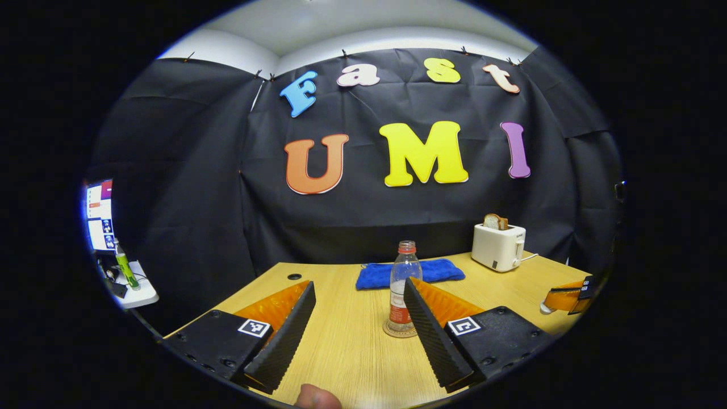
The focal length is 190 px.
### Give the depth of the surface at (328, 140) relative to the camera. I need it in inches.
27.5 in, roughly.

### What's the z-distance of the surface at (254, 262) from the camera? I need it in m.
Maybe 0.739 m.

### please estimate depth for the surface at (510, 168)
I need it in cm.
Its depth is about 55.7 cm.

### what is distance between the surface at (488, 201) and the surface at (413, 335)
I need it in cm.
I'd say 61.3 cm.

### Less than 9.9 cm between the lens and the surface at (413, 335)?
nope

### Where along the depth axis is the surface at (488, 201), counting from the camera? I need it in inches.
Estimated at 23.3 in.

